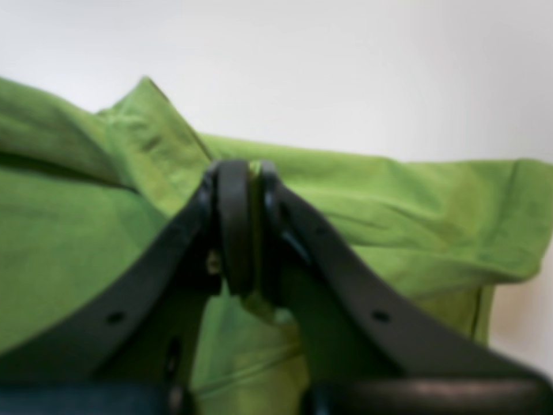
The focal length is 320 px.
Question: What's the range from the camera to the sleeve seen at (x=458, y=219)? Answer in a sentence.
Answer: The distance from the camera to the sleeve seen at (x=458, y=219) is 157 mm.

Question: how far away is the surface at (x=552, y=345) from the camera in this shot
Answer in a sentence.
Answer: The camera's distance to the surface at (x=552, y=345) comes out to 164 mm.

Question: Checking: how far is the surface at (x=488, y=193) from my camera right now? Answer in a sentence.
Answer: From the lens, the surface at (x=488, y=193) is about 162 mm away.

Question: Which has more distance from the camera: the surface at (x=196, y=157) or the surface at (x=148, y=287)? Answer in a sentence.
Answer: Depth comparison of the surface at (x=148, y=287) and the surface at (x=196, y=157): the farther is the surface at (x=196, y=157).

Question: The surface at (x=347, y=281) or the surface at (x=10, y=65), farther from camera? Answer in a sentence.
Answer: When the surface at (x=347, y=281) and the surface at (x=10, y=65) are compared by camera distance, the farther is the surface at (x=10, y=65).

Question: distance from camera to the surface at (x=174, y=59)? Answer in a sentence.
Answer: In camera coordinates, the surface at (x=174, y=59) has a depth of 160 mm.

Question: Using depth, how far is the sleeve seen at (x=458, y=219) from the surface at (x=552, y=345)? Answer in a sentence.
Answer: Going straight from the sleeve seen at (x=458, y=219) to the surface at (x=552, y=345) covers 80 mm.

